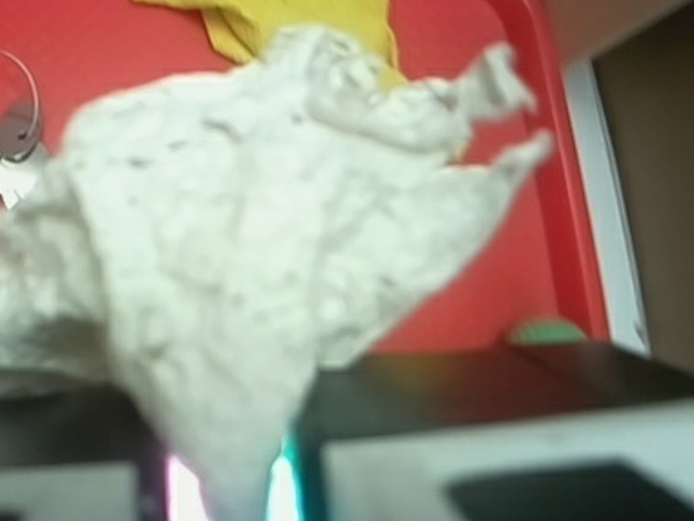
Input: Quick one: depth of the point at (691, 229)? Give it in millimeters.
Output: 331 mm
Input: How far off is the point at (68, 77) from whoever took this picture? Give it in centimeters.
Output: 26.7 cm
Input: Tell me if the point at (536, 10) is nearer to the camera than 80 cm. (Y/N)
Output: Y
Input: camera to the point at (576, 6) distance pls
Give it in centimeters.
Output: 32.6 cm
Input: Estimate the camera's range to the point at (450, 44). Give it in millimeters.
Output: 335 mm
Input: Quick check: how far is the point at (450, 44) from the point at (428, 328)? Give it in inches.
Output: 6.0 in
